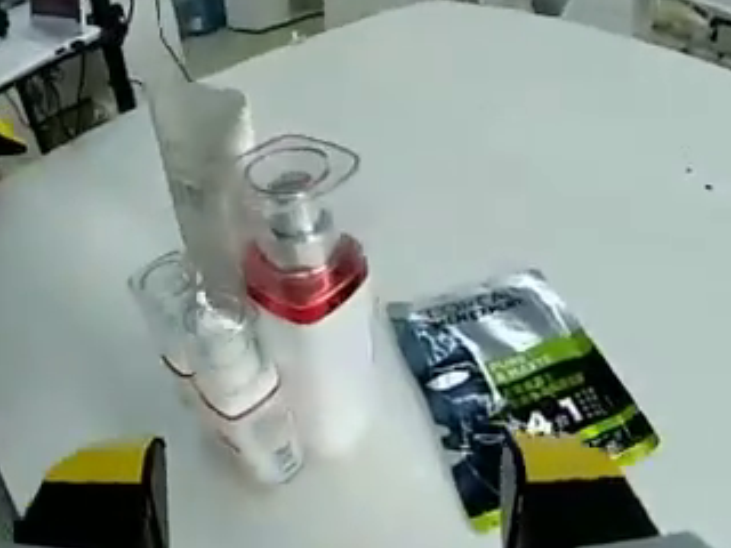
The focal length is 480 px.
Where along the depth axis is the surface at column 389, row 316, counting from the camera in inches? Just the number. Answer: 12.3
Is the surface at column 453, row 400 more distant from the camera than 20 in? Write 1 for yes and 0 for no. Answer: 0
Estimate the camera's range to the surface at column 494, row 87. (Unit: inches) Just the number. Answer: 23.2
